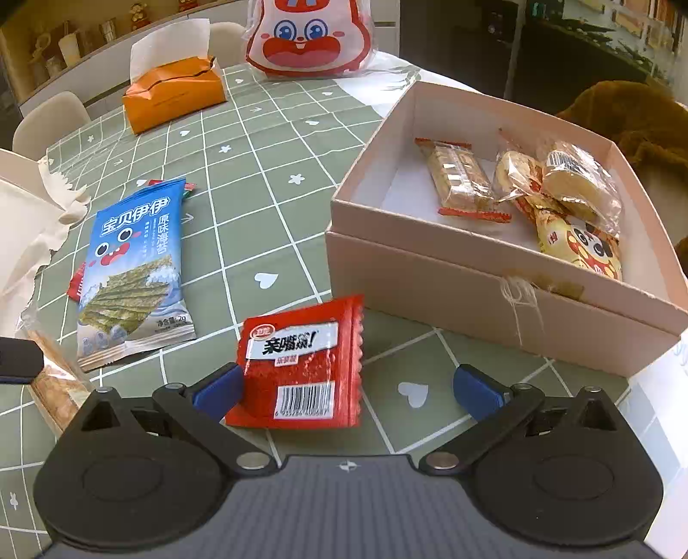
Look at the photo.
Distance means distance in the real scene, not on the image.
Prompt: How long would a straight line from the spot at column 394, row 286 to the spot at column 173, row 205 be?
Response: 17.5 cm

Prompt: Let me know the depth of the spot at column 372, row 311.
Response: 17.3 cm

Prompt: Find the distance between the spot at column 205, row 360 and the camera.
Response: 16.0 cm

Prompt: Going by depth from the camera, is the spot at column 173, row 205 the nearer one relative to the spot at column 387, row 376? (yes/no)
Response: no

